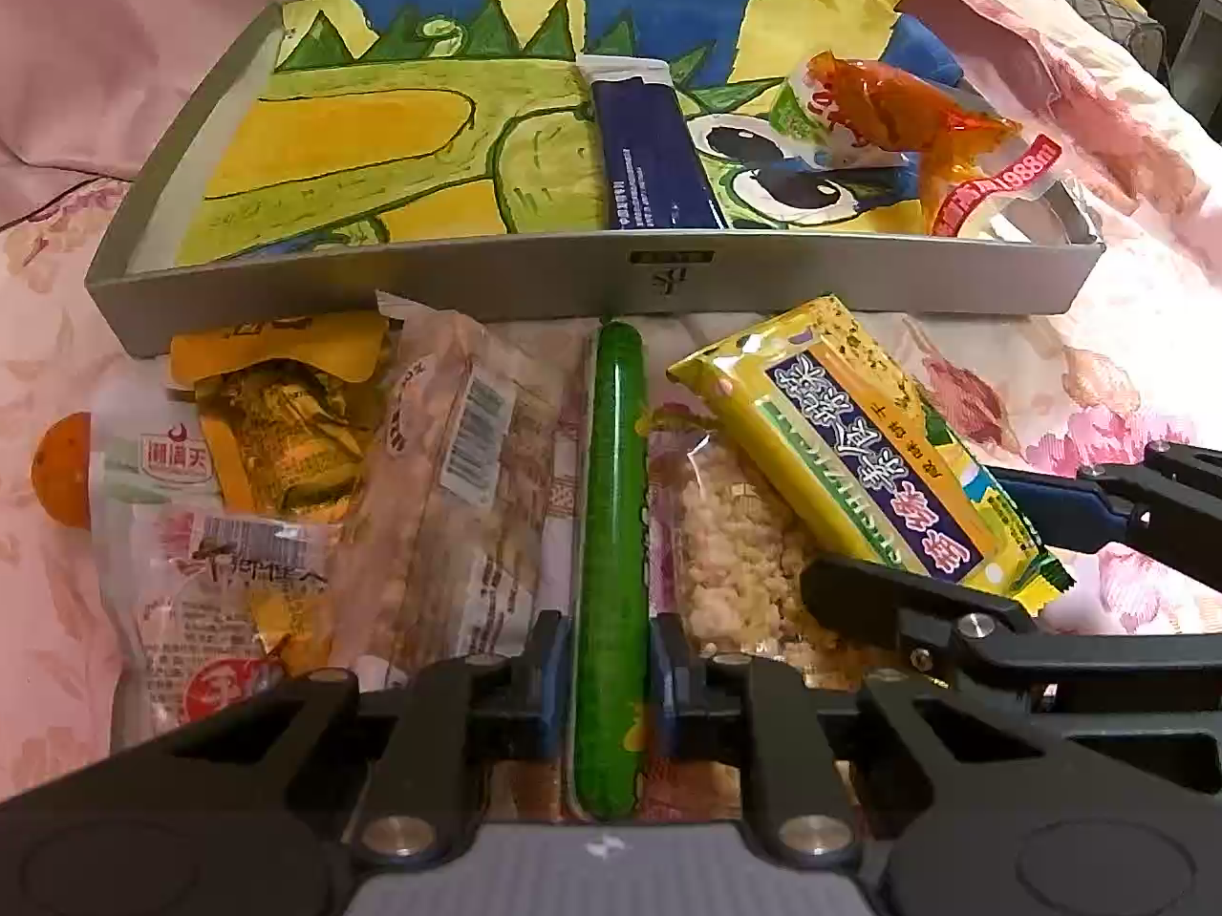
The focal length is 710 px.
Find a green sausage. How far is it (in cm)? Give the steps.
Position in the image: (611, 521)
Edge pixels: (575, 569), (647, 572)
Size in the image = √((647 - 575)² + (572 - 569)²) = 72 px
Real size ≈ 1.6 cm
Distance = focal length · real size / size in the image = 710 · 1.6 / 72 = 15.8 cm
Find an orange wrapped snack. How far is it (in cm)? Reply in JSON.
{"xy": [899, 119], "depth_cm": 23.1}
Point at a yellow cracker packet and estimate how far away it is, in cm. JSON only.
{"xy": [870, 444], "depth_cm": 16.5}
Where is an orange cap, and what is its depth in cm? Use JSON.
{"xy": [65, 470], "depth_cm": 15.2}
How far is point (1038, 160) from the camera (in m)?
0.200
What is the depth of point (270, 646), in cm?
14.2
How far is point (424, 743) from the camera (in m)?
0.075
